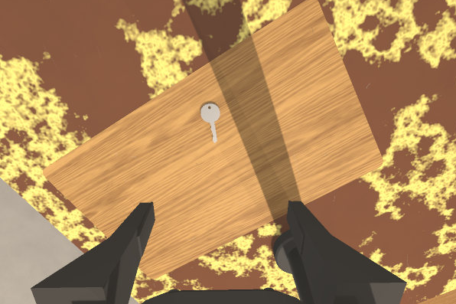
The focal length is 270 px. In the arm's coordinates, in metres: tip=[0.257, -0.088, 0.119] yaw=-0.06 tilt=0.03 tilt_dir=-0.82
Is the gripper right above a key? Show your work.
Key: pixel (210, 116)
Spot straight below the gripper: (218, 116)
Gap right in the image ≈ -0.010 m
Gap up in the image ≈ 0.000 m
Image right, in the arm's axes = (cos(yaw), sin(yaw)) = (cos(-0.06), sin(-0.06)) = (0.998, -0.060)
Image up, in the arm's axes = (-sin(yaw), cos(yaw)) = (0.060, 0.998)
Move = gap right * image right + gap up * image up = -0.010 * (0.998, -0.060) + 0.000 * (0.060, 0.998) = (-0.010, 0.001) m
Goal = tip + move = (0.257, -0.088) + (-0.010, 0.001) = (0.247, -0.087) m
Length of the move = sqrt((-0.010)^2 + 0.001^2) = 0.010 m
Lined up (within 0.02 m)? 0.010 < 0.02, so yes
